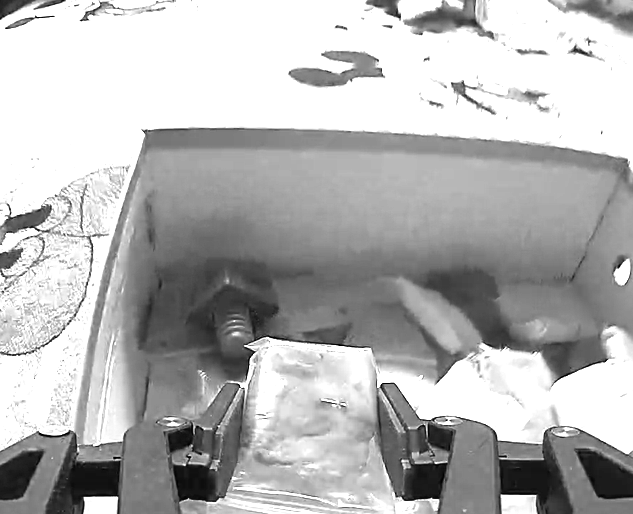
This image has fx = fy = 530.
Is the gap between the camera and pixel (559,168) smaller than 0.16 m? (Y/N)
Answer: N
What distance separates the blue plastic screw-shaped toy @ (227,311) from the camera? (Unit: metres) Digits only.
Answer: 0.241
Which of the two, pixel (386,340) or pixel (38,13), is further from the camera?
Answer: pixel (38,13)
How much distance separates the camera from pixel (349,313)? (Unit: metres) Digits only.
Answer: 0.281
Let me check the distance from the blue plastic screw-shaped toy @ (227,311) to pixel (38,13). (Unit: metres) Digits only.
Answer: 0.824
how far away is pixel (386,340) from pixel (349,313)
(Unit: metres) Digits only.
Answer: 0.027
